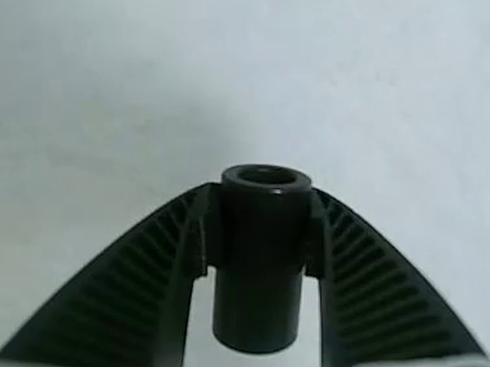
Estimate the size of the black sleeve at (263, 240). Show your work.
Actual size ≈ 4.1 cm
Opposite edges: (256, 353), (269, 165)
Size in the image = √((269 - 256)² + (353 - 165)²) = 188 px
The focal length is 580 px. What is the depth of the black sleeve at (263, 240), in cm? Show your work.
Distance = focal length · actual size / size in the image = 580 · 4.1 / 188 = 12.6 cm
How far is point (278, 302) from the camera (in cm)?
12.6
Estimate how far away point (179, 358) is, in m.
0.100
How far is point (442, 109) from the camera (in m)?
0.153
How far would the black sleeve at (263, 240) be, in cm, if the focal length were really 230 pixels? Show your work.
Distance = focal length · actual size / size in the image = 230 · 4.1 / 188 = 5.0 cm
